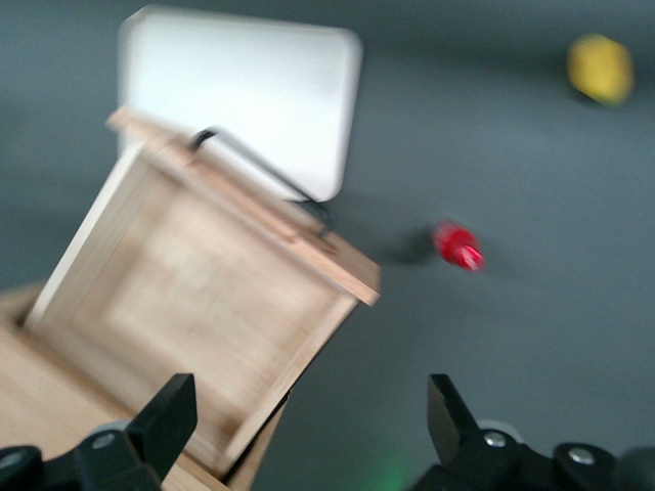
Of the spot at column 469, row 92 and the spot at column 517, row 428, which sits deeper in the scene?
the spot at column 517, row 428
Find the depth of the spot at column 441, row 202.
roughly 25.1 inches
What's the distance from my viewpoint to the spot at column 93, row 62?
roughly 25.9 inches
